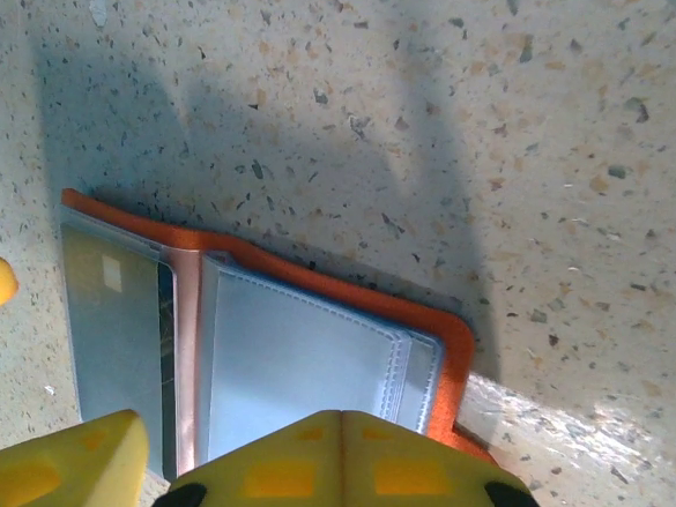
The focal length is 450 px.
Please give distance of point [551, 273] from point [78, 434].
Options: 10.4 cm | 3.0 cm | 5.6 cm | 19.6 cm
10.4 cm

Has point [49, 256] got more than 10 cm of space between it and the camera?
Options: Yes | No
Yes

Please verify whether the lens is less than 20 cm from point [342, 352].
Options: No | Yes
Yes

